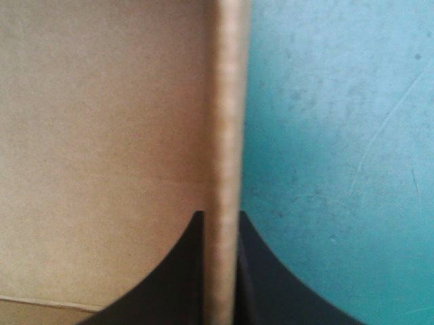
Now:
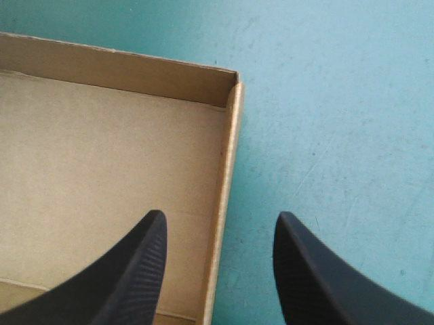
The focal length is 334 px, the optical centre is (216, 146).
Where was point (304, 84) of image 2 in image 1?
out of view
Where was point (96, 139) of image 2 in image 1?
[11, 61]
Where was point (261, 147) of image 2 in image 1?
[314, 52]
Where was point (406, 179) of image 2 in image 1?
out of view
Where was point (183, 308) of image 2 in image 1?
hidden
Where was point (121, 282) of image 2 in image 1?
on the gripper
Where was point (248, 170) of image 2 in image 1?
[290, 98]
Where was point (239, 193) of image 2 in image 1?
[275, 139]
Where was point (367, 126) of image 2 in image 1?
out of view
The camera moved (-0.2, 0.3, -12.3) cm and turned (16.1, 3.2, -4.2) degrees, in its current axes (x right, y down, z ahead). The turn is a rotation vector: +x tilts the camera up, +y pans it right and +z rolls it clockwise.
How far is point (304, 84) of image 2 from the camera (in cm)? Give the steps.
In image 1: out of view, so can't triangulate
Depth ≈ 27.4 cm
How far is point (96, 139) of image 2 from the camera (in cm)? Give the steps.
In image 1: (11, 61)
Lens distortion: small
Without the rotation = (11, 61) rotated by (-16.1, -3.2, 4.2) degrees = (-4, 140)
Shift in x = -4 - 96 = -100 px
Pixels from centre = -4 - 216 = -220 px
Depth = (focal length · move right - pixels from centre · move ahead) / shift = (334 · (-0.2) - (-220) · (-12.3)) / (-100) = (-66.8 - 2706) / (-100) = -2772.8 / (-100) = 27.7 cm
